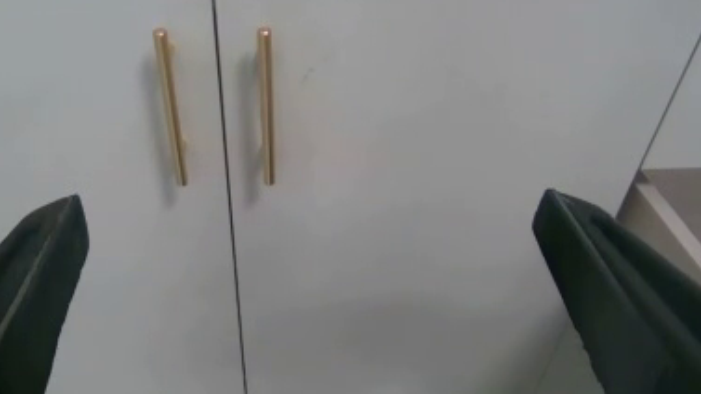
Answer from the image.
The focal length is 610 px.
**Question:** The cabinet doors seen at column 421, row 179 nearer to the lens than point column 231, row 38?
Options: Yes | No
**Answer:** No

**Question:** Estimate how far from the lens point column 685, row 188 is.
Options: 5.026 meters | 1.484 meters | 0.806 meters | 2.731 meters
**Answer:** 0.806 meters

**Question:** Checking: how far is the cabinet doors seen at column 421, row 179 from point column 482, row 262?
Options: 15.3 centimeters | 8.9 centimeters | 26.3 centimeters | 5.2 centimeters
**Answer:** 15.3 centimeters

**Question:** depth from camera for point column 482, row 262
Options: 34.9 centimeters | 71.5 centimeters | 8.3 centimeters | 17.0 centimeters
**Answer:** 71.5 centimeters

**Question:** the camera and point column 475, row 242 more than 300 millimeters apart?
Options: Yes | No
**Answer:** Yes

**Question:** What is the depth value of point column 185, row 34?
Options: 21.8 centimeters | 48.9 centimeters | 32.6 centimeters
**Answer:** 48.9 centimeters

